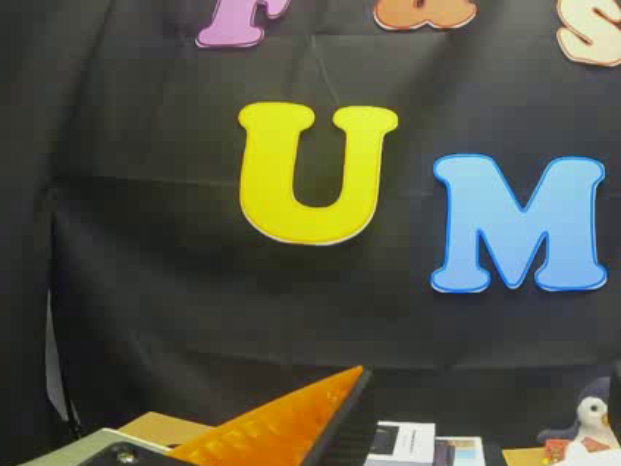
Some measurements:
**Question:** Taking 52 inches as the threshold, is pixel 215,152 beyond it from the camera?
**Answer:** Nope

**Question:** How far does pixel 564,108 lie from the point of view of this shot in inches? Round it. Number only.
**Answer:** 34

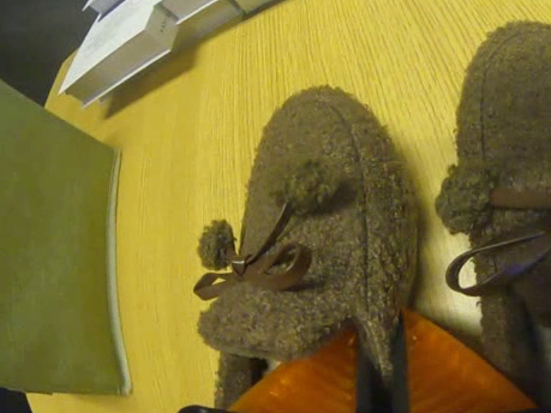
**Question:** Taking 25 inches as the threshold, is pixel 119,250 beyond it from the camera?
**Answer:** Nope

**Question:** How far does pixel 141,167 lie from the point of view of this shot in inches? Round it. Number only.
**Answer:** 14

